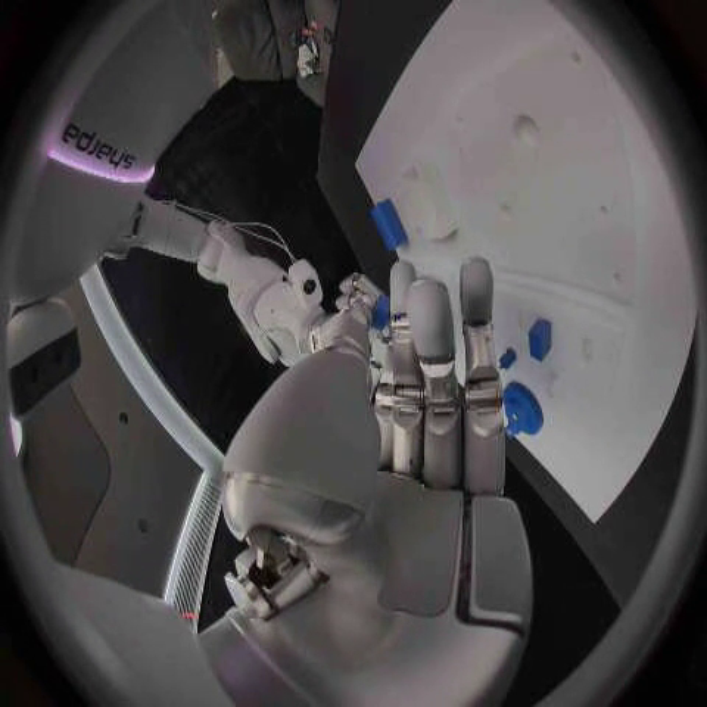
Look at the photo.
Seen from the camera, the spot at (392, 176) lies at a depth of 20 cm.
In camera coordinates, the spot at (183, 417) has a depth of 136 cm.
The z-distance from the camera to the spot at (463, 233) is 16 cm.
